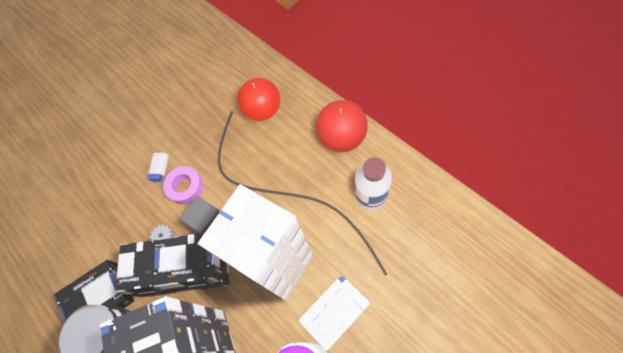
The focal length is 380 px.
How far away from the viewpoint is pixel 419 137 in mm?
1654

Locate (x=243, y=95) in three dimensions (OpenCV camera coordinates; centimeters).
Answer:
(-10.9, -13.0, 61.7)

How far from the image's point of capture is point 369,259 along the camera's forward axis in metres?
0.554

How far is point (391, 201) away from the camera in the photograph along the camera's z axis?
58.6cm

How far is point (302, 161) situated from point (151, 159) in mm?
251

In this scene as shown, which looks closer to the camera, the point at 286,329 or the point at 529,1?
the point at 286,329

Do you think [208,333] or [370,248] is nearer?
[208,333]

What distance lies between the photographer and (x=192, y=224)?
1.824ft

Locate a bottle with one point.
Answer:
[372, 184]

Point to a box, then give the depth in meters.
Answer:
[259, 242], 0.373 meters

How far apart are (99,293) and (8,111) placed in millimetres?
440

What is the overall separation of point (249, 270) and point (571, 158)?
1633mm

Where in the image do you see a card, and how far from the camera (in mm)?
[333, 312], 530 mm

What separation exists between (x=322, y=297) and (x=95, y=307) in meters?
0.282

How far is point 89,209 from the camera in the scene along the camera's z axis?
2.068 ft

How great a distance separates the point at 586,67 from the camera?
1.711 metres

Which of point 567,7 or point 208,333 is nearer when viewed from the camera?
point 208,333

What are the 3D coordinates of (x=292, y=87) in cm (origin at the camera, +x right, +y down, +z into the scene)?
(-3.4, -16.0, 68.8)

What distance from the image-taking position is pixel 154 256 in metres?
0.514

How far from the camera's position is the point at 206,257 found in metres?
0.507
